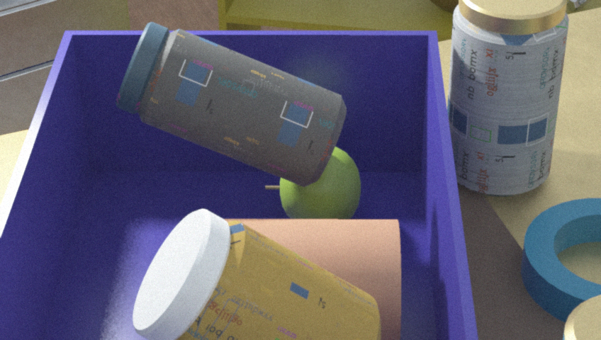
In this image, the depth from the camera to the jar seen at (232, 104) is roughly 77.3 centimetres.
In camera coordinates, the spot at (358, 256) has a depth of 71.4 centimetres.
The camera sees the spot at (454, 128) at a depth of 89.3 centimetres.
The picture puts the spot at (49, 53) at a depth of 198.2 centimetres.
